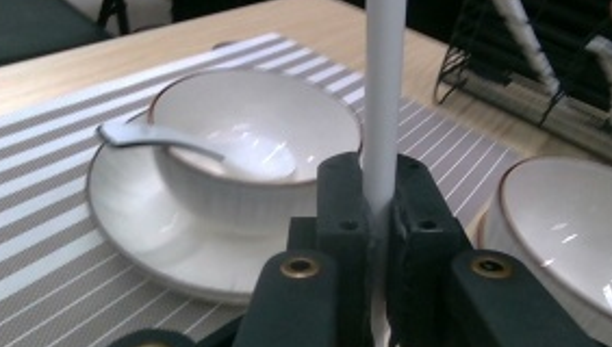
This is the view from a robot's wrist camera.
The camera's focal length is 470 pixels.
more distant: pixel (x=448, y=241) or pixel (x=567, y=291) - Pixel (x=567, y=291).
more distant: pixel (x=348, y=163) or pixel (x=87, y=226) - Pixel (x=87, y=226).
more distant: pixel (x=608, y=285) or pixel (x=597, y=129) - Pixel (x=597, y=129).
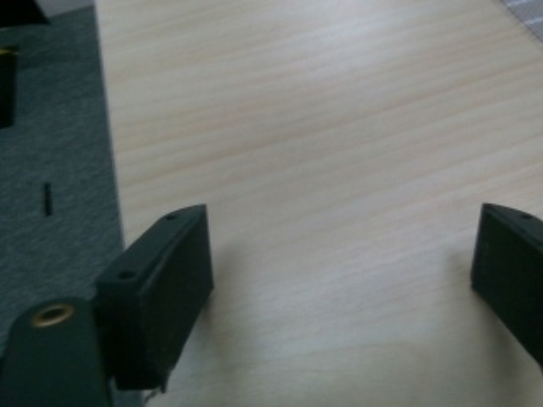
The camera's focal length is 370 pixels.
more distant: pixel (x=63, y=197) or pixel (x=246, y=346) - Pixel (x=63, y=197).
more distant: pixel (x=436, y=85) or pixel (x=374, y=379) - Pixel (x=436, y=85).
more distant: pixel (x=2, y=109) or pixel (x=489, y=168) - Pixel (x=2, y=109).
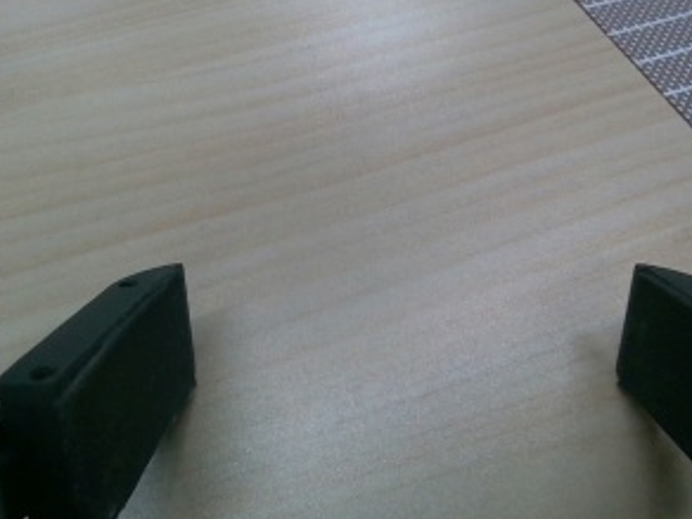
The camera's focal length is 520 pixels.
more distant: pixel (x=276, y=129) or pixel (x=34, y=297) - Pixel (x=276, y=129).
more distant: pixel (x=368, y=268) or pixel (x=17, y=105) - Pixel (x=17, y=105).
